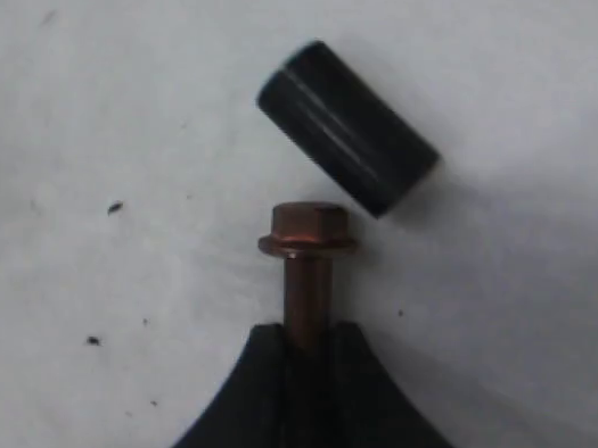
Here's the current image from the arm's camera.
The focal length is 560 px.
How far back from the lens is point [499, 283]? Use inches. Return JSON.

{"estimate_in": 4.6}

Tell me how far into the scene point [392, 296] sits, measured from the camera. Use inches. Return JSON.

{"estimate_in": 4.8}

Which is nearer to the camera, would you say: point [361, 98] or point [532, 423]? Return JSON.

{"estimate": "point [361, 98]"}

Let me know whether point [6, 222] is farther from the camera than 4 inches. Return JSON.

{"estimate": true}

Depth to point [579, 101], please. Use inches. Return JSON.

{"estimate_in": 4.3}

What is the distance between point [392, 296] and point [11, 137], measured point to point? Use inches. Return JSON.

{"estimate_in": 3.7}

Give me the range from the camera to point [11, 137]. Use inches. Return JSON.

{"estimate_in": 5.0}

